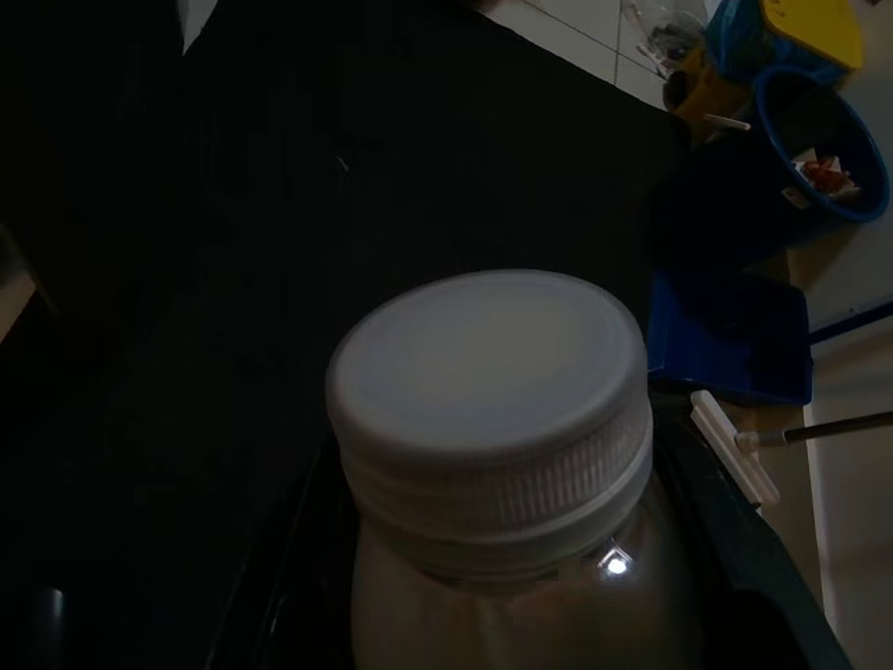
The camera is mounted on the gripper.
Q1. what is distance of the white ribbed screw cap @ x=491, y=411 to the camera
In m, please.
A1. 0.059 m

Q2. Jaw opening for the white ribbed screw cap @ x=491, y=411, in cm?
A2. 3.6 cm

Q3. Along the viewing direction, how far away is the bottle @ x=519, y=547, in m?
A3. 0.060 m

